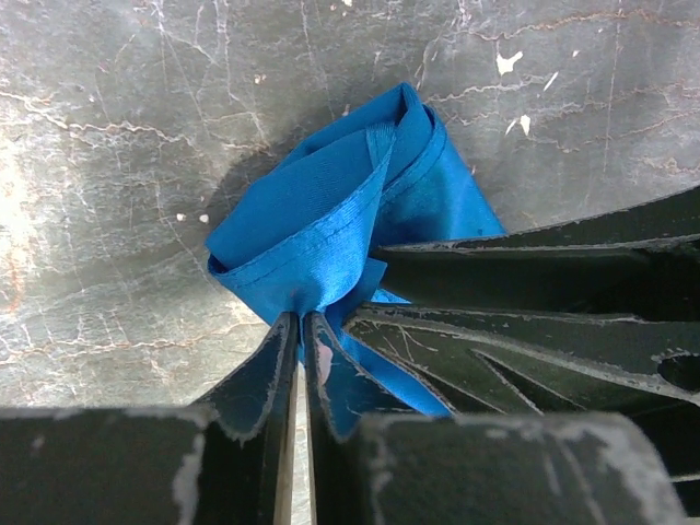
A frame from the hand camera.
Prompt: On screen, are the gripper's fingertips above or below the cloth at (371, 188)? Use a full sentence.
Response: In the picture, the gripper's fingertips are below the cloth at (371, 188).

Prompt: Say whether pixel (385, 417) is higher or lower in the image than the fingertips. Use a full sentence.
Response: Pixel (385, 417) is lower in the image.

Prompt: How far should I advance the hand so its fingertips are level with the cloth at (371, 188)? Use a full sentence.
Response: Looking down the gripper's axis, the fingertips are behind the cloth by 15 mm.

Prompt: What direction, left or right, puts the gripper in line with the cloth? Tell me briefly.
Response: Measured against the claw, the cloth lies right.

